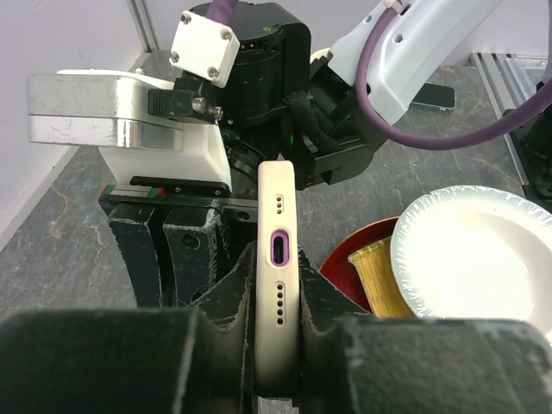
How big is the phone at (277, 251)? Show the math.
Real size ≈ 6.9 cm
Edge pixels: (277, 161), (277, 396)
Apparent size = 396 − 161 = 235 px
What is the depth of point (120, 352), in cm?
3.3
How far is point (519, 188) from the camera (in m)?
0.486
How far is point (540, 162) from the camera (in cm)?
50.1
